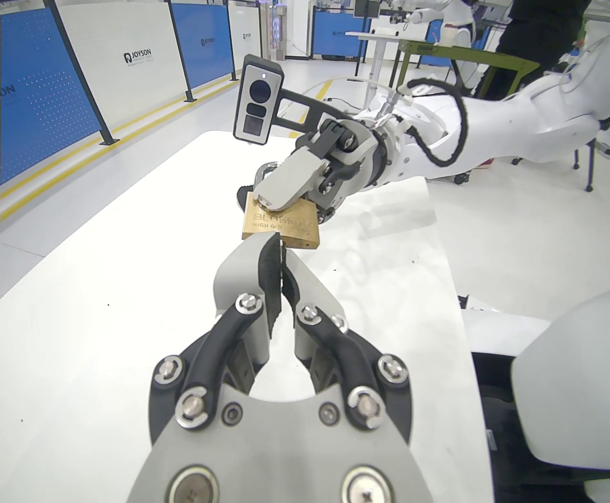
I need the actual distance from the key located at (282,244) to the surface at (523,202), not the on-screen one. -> Roughly 2335mm.
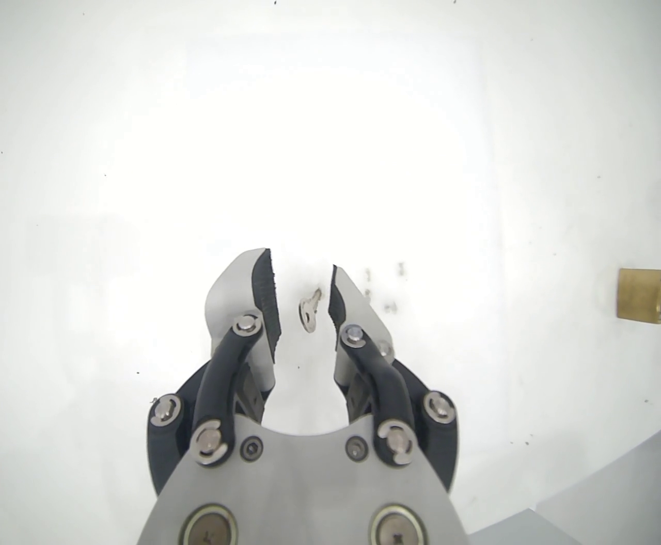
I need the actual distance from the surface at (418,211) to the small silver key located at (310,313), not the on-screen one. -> Roughly 100mm.
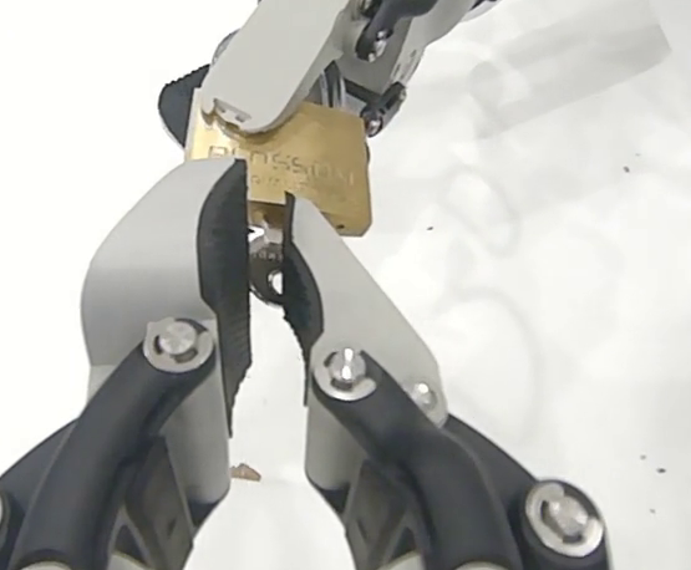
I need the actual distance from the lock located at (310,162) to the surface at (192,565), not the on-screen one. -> Roughly 182mm.
